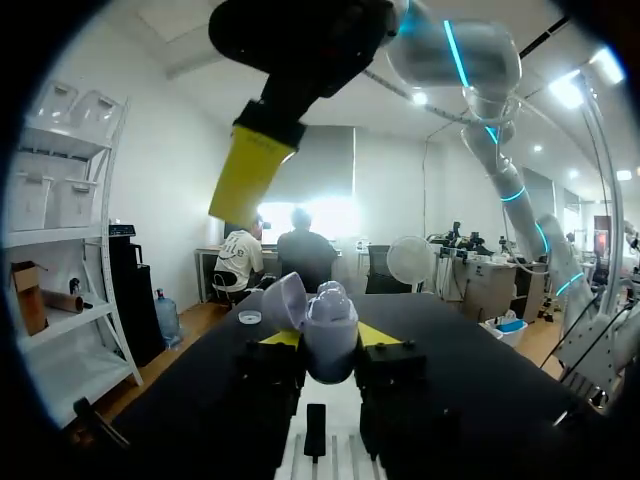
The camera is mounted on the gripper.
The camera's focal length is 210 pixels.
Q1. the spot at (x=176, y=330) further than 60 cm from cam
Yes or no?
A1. Yes

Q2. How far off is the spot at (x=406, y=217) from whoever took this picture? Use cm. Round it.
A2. About 280 cm

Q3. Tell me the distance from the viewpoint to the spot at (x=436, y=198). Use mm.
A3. About 2785 mm

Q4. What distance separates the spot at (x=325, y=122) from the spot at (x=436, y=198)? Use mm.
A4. About 1955 mm

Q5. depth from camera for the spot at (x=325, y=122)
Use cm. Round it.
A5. About 263 cm

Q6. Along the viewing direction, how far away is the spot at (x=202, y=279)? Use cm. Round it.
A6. About 221 cm

